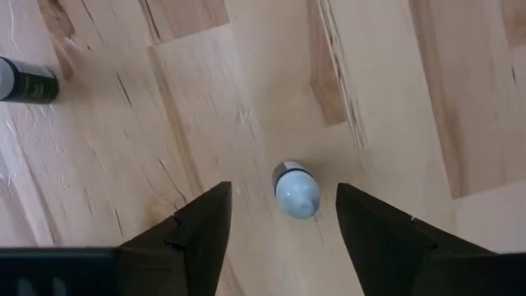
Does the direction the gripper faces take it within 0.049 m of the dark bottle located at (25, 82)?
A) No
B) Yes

A

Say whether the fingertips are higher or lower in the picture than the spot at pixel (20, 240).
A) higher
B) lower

A

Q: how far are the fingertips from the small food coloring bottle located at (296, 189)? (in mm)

9 mm

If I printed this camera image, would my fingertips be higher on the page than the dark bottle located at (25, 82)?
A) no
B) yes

A

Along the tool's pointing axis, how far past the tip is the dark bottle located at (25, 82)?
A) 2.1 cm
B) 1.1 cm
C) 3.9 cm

A

